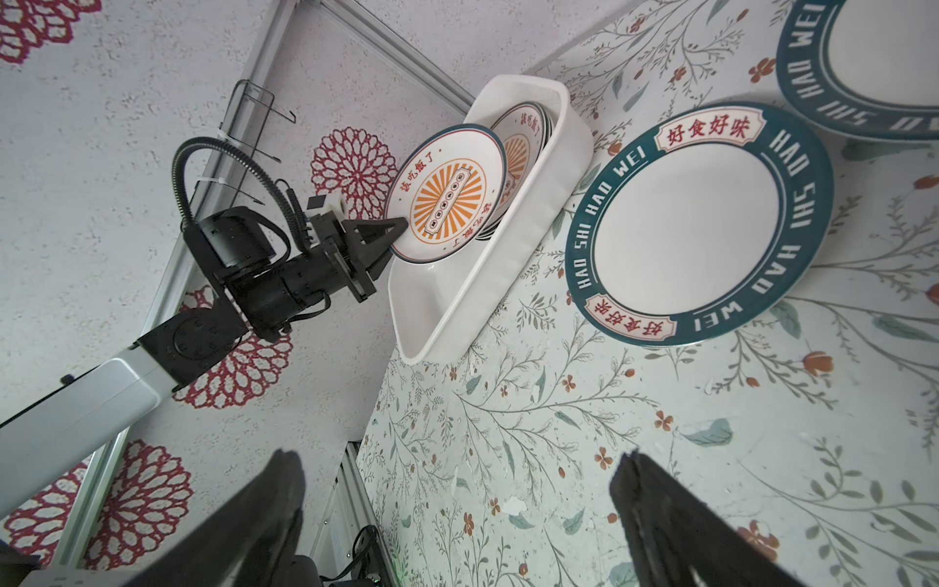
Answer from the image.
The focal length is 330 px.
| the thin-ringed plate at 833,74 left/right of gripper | right |
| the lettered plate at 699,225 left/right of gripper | right |
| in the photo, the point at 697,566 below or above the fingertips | below |
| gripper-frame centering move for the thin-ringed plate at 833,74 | 22.6 centimetres to the right, then 10.5 centimetres up |
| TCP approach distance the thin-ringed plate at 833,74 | 16.8 centimetres |
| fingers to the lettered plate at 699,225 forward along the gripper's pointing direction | 17.1 centimetres |
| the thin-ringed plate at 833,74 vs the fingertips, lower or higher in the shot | higher |
